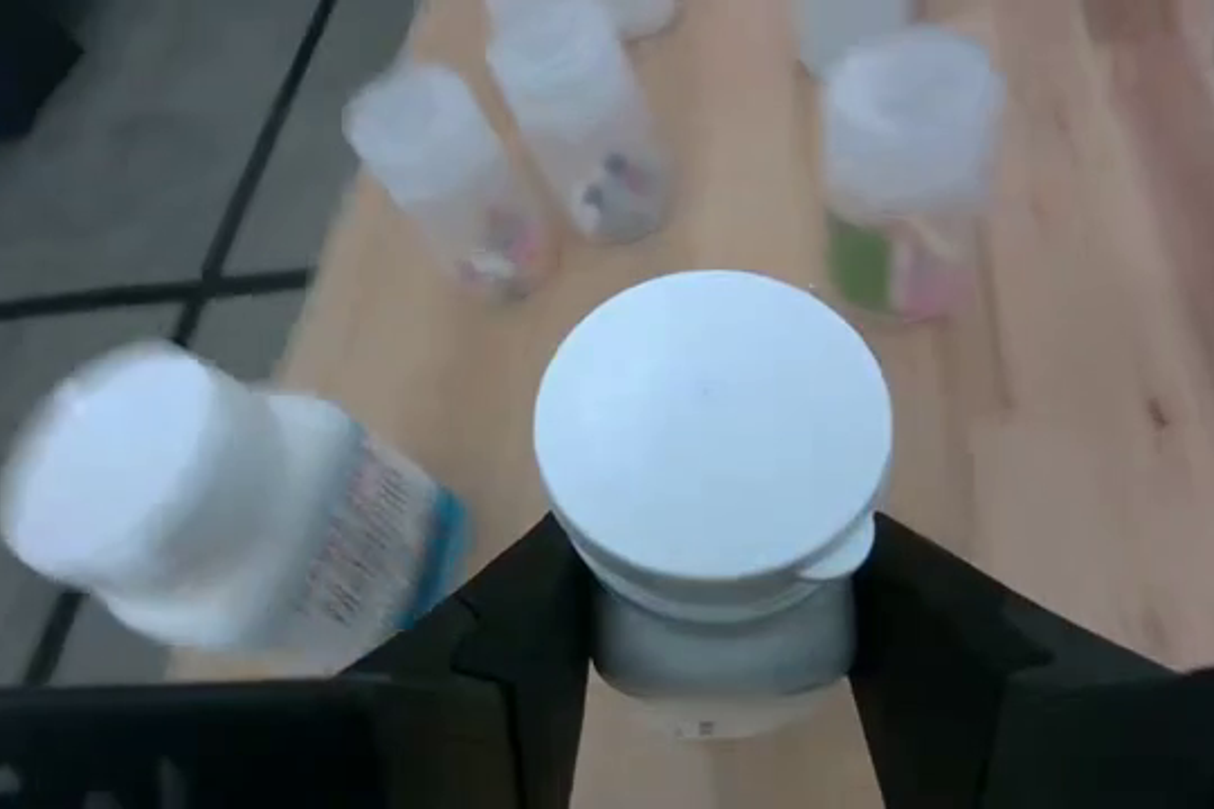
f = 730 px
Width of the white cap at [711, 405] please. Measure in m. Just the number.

0.04

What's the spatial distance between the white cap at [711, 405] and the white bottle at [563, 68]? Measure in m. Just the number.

0.14

